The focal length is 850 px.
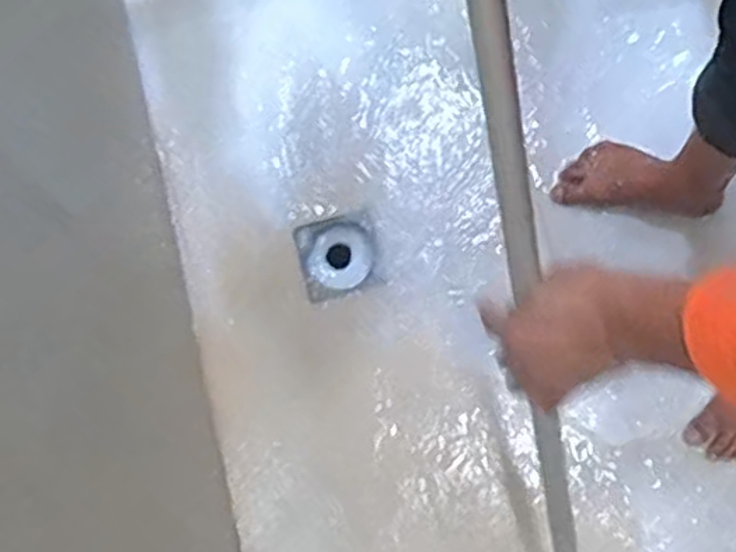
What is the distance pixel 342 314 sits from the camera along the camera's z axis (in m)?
1.273

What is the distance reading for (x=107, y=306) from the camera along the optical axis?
51.25 inches

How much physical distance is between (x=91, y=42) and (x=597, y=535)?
1.015m

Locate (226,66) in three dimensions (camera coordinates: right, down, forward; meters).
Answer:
(-0.218, -0.327, 1.345)

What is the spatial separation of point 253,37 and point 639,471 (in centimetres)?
87.4

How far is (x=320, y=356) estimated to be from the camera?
4.143ft

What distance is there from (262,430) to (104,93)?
551 millimetres

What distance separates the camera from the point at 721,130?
39.97 inches

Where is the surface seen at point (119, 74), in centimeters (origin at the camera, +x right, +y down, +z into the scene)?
(-37.3, -30.7, 133.0)

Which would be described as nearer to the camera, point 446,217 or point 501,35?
point 501,35

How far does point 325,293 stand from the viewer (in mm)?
1280

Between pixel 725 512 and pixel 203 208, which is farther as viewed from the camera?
pixel 203 208

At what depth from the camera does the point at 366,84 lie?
4.315ft

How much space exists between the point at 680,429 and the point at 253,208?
699mm

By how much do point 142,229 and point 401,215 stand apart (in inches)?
15.59

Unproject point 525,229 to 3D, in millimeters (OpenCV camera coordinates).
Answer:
(108, -32, 577)

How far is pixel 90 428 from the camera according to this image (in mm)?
1252

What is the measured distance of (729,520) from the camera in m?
1.144

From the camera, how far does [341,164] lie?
4.264 ft

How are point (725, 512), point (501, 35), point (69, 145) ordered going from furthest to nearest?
point (69, 145) > point (725, 512) > point (501, 35)

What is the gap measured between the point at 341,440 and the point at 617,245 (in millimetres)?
485

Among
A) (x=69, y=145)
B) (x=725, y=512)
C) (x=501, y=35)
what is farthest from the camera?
(x=69, y=145)
